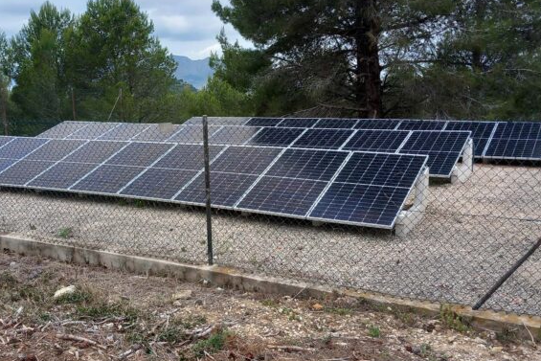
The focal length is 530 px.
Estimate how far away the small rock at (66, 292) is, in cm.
449.2
